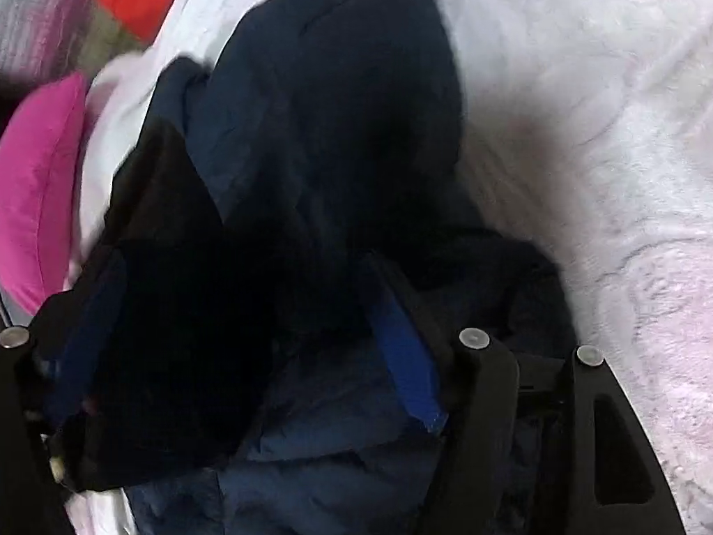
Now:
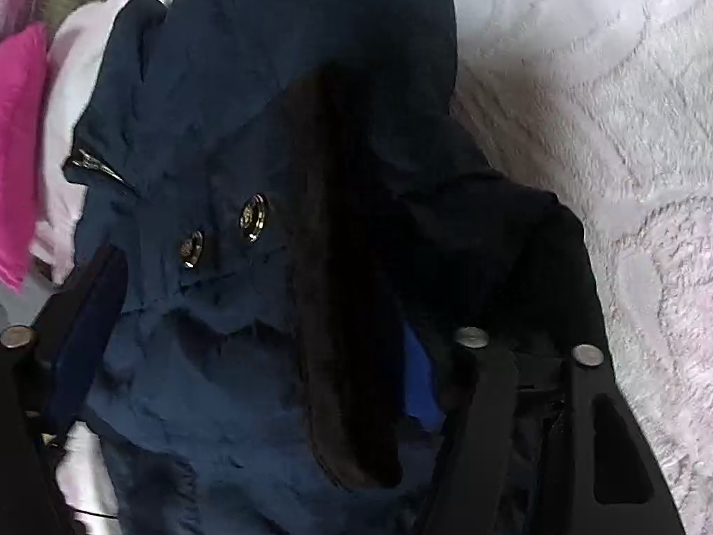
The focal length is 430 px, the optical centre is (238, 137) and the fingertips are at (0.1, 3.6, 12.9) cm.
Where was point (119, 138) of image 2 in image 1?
[159, 188]
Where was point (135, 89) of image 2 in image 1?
[178, 144]
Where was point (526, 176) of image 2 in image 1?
[520, 225]
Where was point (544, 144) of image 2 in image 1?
[538, 198]
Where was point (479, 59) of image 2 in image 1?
[486, 126]
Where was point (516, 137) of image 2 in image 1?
[514, 192]
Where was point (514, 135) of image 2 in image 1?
[513, 190]
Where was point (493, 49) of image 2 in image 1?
[498, 117]
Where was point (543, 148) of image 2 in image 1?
[537, 201]
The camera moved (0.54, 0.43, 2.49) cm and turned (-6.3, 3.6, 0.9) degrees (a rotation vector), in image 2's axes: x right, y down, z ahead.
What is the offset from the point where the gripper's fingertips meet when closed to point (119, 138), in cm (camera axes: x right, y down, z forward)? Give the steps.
In image 1: (159, 188)
Lens distortion: too large to triangulate
Depth ≈ 29.8 cm
Right of the camera ≈ -8.5 cm
Down from the camera ≈ 0.1 cm
Offset = (right, down, depth) − fingertips = (-8.5, 0.1, 29.8) − (0.1, 3.6, 12.9) = (-8.6, -3.5, 16.9) cm
Would the fingertips close on that exact spot? no
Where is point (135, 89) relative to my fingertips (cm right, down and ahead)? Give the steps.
In image 1: (178, 144)
Lens distortion: too large to triangulate
Depth ≈ 28.7 cm
Right of the camera ≈ -7.1 cm
Down from the camera ≈ -3.3 cm
Offset = (right, down, depth) − fingertips = (-7.1, -3.3, 28.7) − (0.1, 3.6, 12.9) = (-7.2, -6.9, 15.8) cm
Would the fingertips close on that exact spot? no
